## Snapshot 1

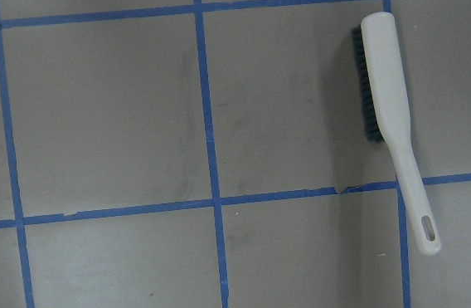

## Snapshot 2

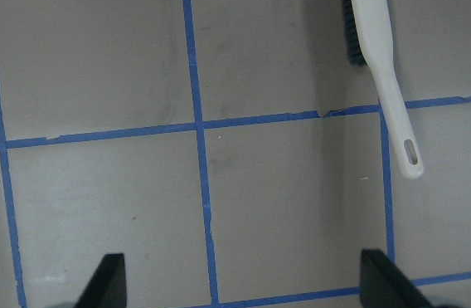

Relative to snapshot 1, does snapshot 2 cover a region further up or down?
down
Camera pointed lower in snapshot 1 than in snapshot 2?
no
